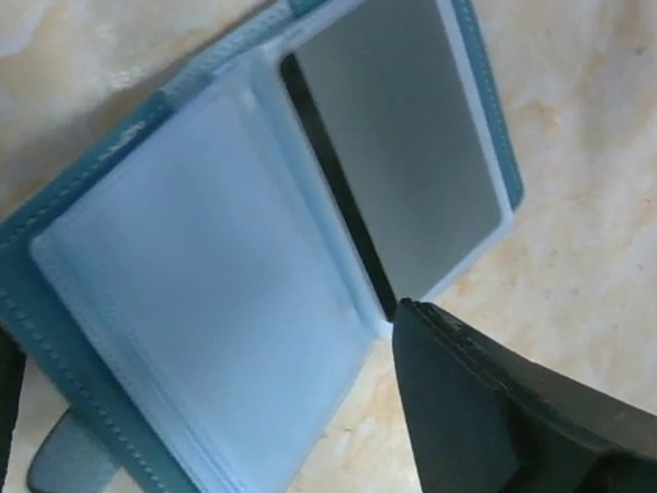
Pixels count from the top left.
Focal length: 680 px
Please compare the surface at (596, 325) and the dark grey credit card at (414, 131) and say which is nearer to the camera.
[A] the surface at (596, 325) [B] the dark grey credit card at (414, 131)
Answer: [B]
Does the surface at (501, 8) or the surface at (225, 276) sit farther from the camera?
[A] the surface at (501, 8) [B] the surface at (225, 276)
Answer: [A]
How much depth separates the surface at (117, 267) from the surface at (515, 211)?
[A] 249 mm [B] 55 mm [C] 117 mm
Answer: [C]
